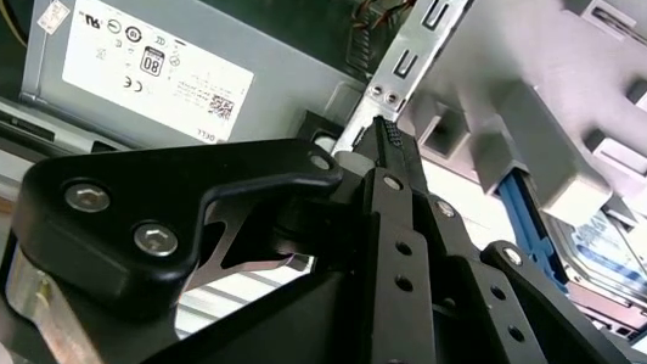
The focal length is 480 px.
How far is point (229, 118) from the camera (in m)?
0.22
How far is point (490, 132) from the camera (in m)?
0.39
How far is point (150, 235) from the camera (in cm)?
7.4
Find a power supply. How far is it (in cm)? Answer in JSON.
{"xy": [185, 51], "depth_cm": 20.5}
